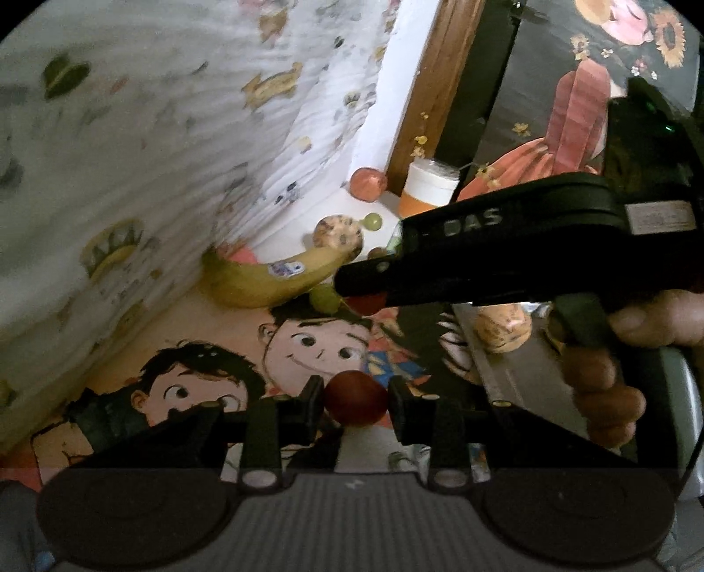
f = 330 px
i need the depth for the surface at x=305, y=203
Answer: approx. 16.8 inches
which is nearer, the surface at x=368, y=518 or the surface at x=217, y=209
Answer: the surface at x=368, y=518
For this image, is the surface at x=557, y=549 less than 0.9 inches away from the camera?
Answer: nope
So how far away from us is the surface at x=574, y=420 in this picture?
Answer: approx. 9.3 inches
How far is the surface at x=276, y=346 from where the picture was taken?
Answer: approx. 8.8 inches
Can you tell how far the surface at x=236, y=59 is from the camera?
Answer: approx. 4.9 inches
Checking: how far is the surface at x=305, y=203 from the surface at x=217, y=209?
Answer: approx. 10.0 inches
